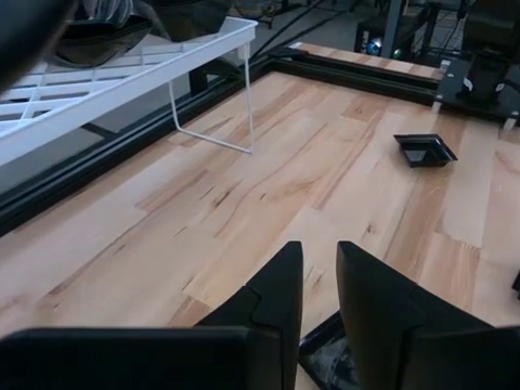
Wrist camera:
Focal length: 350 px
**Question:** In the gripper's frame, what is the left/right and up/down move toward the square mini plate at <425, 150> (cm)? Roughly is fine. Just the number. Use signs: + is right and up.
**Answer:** [+16, -4]

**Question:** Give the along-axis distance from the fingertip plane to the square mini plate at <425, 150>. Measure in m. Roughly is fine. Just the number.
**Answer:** 0.34

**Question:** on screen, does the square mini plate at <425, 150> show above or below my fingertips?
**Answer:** Above

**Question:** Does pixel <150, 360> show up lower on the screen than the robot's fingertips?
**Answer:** Yes

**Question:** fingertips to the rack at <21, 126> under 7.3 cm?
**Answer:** No

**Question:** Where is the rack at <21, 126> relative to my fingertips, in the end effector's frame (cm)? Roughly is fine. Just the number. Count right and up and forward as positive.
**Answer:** [-15, +3, +9]

